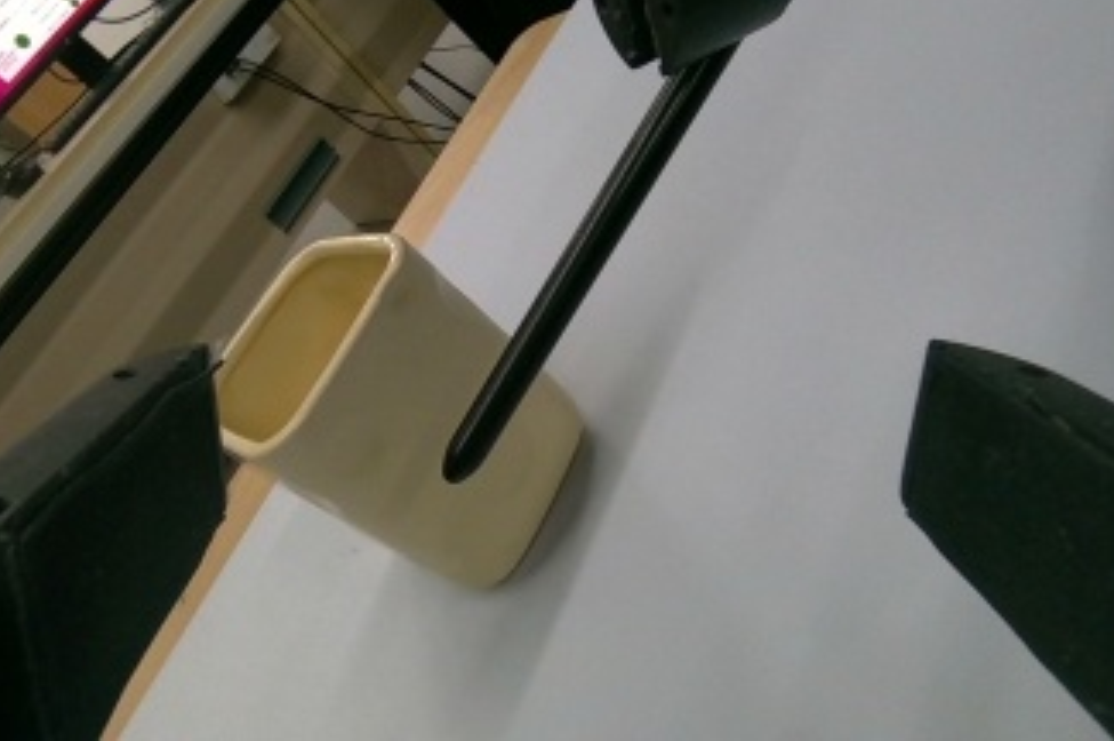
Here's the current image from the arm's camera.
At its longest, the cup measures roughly 0.127 m.
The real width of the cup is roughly 0.078 m.
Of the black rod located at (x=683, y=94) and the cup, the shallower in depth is the black rod.
